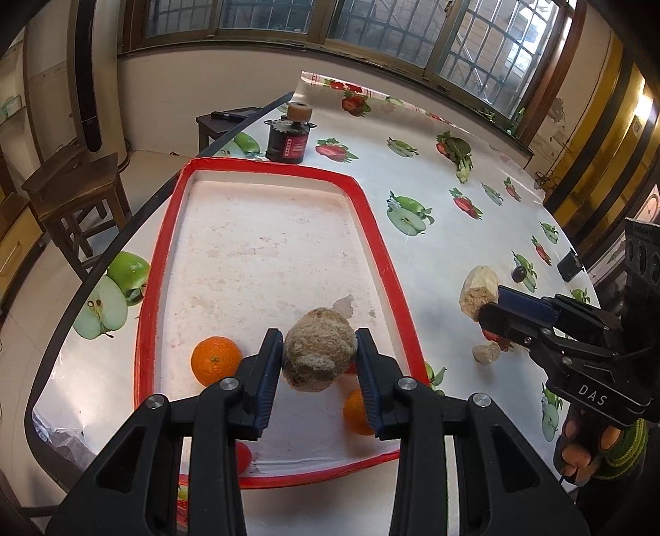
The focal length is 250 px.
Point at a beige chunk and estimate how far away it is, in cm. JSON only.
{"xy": [321, 343], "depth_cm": 10.5}
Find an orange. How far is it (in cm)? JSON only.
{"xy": [216, 358], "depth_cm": 14.0}
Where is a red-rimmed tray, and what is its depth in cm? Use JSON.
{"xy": [310, 207], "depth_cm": 28.6}
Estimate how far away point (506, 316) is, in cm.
12.3
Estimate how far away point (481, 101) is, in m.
0.97
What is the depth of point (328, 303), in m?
0.22
